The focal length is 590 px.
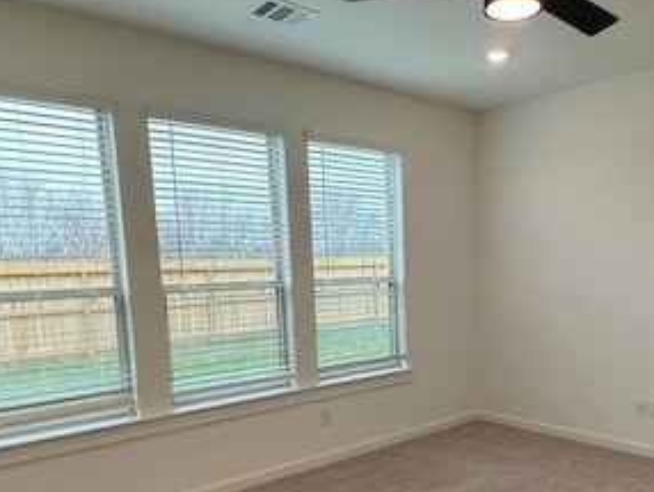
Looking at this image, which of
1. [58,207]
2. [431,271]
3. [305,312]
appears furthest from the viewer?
[431,271]

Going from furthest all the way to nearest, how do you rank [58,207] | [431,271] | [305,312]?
[431,271]
[305,312]
[58,207]

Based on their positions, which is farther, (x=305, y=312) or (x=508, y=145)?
(x=508, y=145)

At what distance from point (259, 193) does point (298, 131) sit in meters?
0.51

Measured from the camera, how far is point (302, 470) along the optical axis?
3945 mm

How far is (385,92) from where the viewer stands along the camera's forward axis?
467cm

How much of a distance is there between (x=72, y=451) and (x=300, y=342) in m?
1.56

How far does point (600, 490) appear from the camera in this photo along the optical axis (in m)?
3.28

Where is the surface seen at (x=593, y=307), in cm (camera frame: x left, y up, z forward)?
(-205, -49, 430)

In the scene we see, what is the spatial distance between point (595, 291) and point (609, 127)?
3.89 feet

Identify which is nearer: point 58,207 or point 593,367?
point 58,207

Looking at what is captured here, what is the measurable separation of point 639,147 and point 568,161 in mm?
557

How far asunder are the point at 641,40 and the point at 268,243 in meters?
2.56

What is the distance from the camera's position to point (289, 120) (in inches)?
162

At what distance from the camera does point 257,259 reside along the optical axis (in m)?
3.96

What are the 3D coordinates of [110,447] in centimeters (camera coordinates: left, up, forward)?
(117, -113, 326)

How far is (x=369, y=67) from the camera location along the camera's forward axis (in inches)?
163

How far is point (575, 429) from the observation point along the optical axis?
436cm

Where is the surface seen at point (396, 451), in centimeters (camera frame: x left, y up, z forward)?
(-55, -160, 431)

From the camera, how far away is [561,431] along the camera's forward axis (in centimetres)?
444

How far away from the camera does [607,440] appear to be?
162 inches

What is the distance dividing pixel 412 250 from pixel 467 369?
1.25m

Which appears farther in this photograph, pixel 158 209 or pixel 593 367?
pixel 593 367
